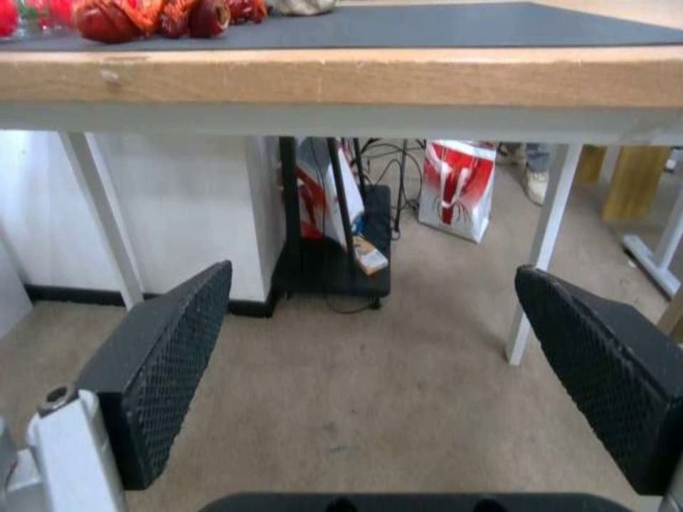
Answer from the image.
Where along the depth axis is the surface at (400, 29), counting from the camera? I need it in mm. I'd say 321 mm.
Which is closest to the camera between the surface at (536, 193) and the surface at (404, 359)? Pretty sure it's the surface at (404, 359).
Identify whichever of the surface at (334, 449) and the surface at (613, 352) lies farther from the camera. My answer is the surface at (334, 449).
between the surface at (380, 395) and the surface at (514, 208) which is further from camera The surface at (514, 208) is deeper.
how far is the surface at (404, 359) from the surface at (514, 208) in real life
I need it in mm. They're about 1031 mm apart.
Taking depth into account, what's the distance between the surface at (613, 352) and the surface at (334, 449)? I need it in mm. Roughly 841 mm in a straight line.
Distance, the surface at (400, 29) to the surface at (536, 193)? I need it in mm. About 1727 mm apart.
